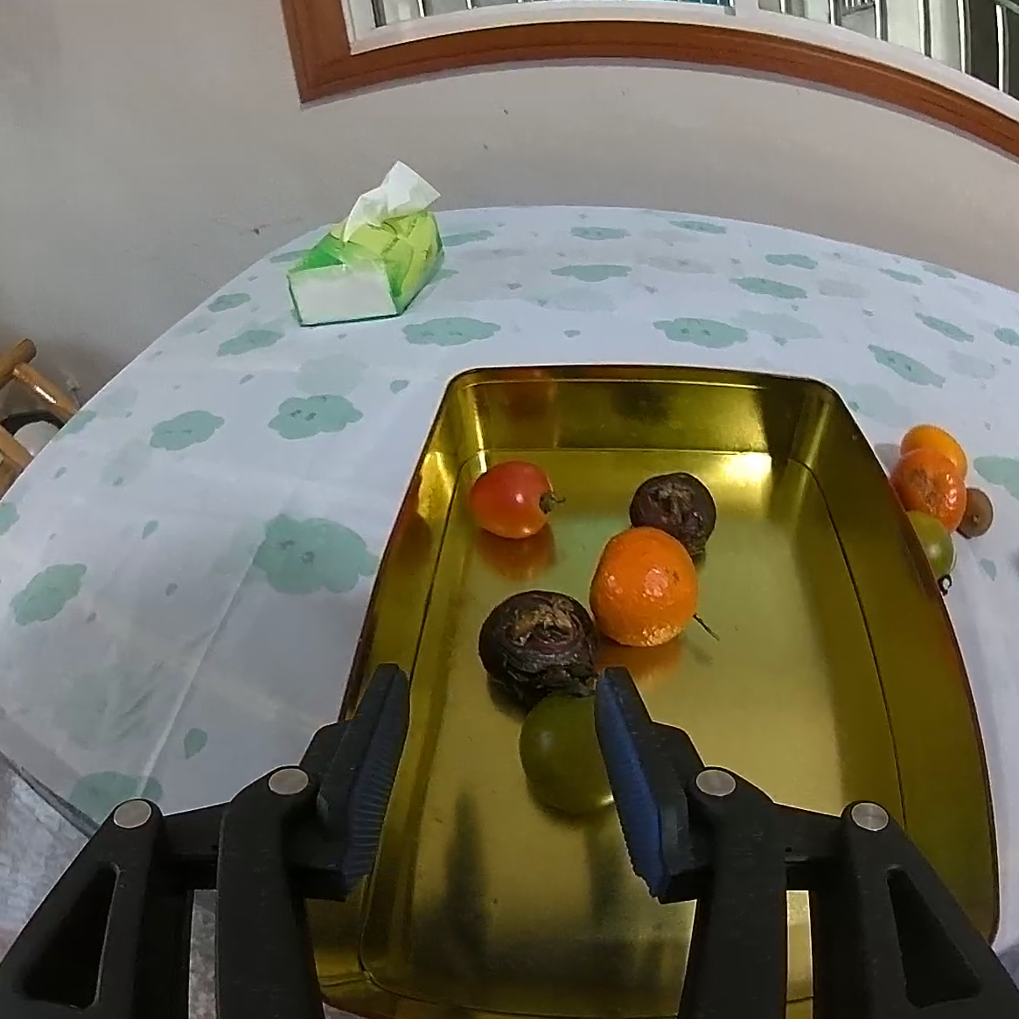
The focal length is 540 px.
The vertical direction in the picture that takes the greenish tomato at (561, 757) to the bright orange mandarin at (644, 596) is up.
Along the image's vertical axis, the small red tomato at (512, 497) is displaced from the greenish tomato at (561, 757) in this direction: up.
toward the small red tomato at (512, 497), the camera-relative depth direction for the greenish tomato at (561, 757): farther
